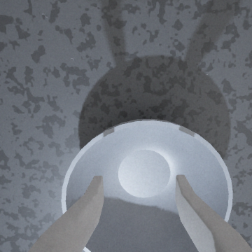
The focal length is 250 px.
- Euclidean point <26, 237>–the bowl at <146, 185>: 13.0 cm
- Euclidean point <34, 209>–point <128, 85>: 14.8 cm
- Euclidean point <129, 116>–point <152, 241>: 11.0 cm
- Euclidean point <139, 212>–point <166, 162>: 5.4 cm
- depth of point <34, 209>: 24.0 cm
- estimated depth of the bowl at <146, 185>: 22.7 cm
